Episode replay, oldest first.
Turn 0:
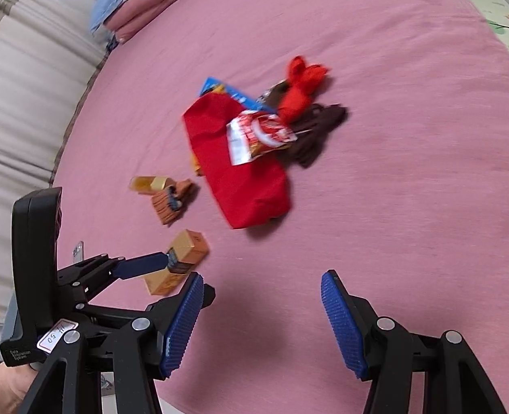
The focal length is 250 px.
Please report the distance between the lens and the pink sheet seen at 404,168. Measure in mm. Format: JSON {"result_mm": 237}
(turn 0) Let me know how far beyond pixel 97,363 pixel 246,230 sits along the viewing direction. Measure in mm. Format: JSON {"result_mm": 257}
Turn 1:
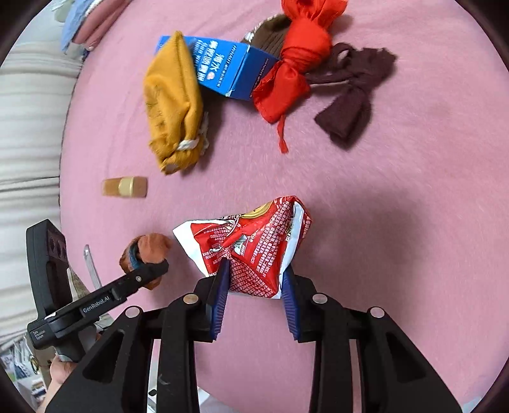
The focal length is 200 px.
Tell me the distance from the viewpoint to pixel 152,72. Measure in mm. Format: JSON {"result_mm": 136}
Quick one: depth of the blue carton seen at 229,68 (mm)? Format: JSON {"result_mm": 121}
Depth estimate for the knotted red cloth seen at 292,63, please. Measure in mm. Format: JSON {"result_mm": 114}
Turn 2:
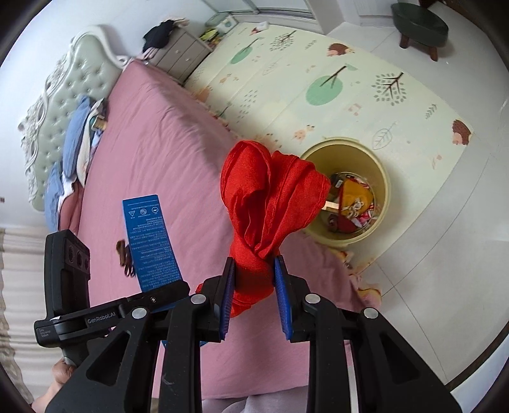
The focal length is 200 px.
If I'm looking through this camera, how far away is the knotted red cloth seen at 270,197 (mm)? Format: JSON {"result_mm": 102}
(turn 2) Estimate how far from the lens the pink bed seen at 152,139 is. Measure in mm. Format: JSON {"result_mm": 481}
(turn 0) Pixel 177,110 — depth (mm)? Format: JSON {"result_mm": 500}
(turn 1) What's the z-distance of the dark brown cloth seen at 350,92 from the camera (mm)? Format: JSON {"result_mm": 111}
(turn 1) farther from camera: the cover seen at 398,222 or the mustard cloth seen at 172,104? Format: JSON {"result": "mustard cloth"}
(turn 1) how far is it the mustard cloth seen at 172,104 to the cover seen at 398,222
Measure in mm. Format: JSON {"result_mm": 208}
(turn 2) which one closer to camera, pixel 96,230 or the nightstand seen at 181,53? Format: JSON {"result": "pixel 96,230"}
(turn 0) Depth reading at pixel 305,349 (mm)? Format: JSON {"result_mm": 236}
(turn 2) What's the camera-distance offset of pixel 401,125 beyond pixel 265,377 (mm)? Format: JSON {"result_mm": 316}
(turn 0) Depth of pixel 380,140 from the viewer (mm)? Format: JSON {"result_mm": 260}
